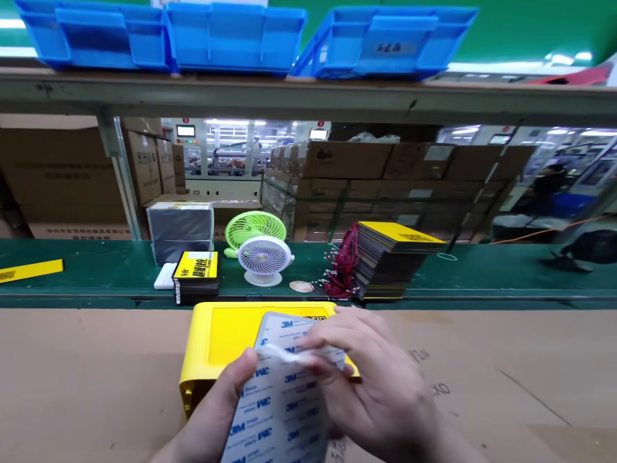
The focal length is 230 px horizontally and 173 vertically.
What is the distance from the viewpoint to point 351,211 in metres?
1.20

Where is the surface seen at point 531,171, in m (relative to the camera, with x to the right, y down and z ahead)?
(4.922, -1.832, 7.344)

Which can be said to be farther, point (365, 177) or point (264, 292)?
point (365, 177)

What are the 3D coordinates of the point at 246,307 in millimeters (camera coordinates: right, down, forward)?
(-92, 155, 334)

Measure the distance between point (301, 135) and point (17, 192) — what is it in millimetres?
3397

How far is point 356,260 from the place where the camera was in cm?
69.5

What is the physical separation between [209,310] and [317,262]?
0.62 metres

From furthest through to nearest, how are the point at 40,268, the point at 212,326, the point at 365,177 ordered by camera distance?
the point at 365,177, the point at 40,268, the point at 212,326

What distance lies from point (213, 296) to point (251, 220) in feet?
1.25

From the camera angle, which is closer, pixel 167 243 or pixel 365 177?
pixel 167 243

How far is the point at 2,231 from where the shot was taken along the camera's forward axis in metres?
0.69

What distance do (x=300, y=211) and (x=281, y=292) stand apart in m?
0.60

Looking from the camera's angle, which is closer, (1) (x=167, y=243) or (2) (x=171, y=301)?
(2) (x=171, y=301)

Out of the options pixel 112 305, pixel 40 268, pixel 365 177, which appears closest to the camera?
pixel 112 305

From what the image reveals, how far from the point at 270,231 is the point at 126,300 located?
0.54 m

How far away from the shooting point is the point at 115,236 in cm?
89.0

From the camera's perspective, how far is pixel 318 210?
1.14 m

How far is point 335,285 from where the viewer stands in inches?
28.71

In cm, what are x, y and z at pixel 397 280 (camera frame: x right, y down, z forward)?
(21.6, 17.1, 68.8)

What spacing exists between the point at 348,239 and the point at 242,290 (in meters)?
0.36

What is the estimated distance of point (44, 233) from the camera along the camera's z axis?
0.77m

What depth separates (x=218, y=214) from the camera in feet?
3.21

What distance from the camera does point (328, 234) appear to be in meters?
1.24
